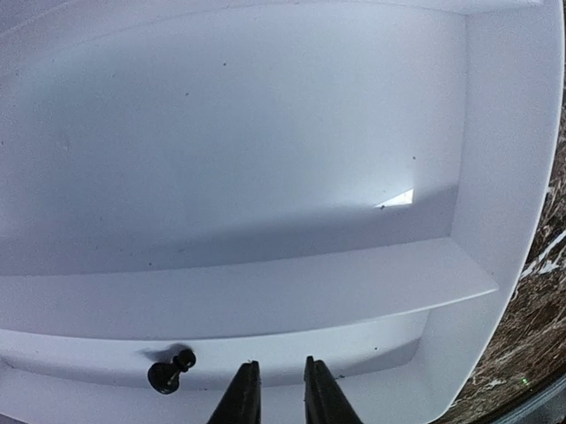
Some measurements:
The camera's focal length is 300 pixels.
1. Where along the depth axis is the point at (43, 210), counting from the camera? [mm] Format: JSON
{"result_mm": 84}
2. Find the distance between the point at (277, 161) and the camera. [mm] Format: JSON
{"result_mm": 84}
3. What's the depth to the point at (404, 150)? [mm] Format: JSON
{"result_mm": 86}
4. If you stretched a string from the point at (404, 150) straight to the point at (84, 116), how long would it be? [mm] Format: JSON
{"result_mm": 96}
